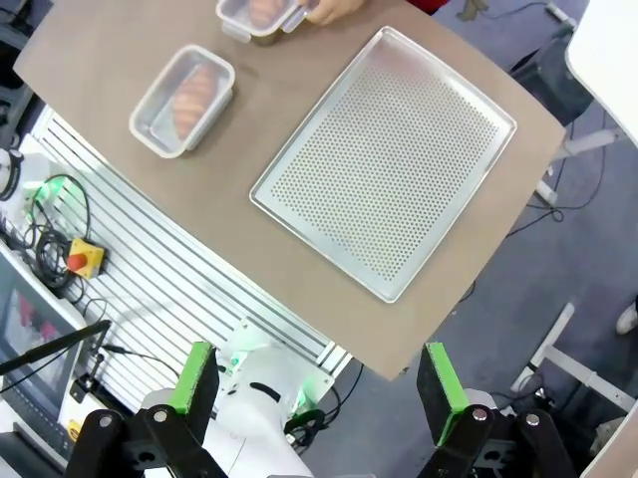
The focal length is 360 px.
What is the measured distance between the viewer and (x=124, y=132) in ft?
1.999

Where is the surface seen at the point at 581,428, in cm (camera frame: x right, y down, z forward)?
(124.4, 86.9, 123.2)

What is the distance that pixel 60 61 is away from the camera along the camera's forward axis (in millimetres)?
607

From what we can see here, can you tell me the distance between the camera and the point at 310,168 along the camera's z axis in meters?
0.599

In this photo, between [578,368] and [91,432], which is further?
[578,368]

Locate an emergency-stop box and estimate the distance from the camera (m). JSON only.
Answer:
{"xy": [76, 257], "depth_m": 0.669}

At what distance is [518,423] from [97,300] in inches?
36.54

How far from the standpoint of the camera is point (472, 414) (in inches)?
3.52

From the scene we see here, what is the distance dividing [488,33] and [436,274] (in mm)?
1494

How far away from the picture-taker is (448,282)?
0.602m

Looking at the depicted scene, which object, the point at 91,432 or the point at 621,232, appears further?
the point at 621,232

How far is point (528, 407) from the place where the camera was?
149.4cm

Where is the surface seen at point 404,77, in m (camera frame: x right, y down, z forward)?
(0.149, -0.301, 0.583)

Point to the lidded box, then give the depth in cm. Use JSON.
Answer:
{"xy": [261, 15], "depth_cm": 58.4}

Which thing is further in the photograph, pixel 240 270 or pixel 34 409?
pixel 34 409

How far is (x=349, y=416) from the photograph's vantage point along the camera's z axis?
1.537m

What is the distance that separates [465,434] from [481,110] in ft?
2.085

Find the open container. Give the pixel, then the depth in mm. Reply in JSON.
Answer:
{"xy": [181, 98], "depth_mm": 561}

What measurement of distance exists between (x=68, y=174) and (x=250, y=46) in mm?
577

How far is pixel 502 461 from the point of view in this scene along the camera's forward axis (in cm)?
8.3
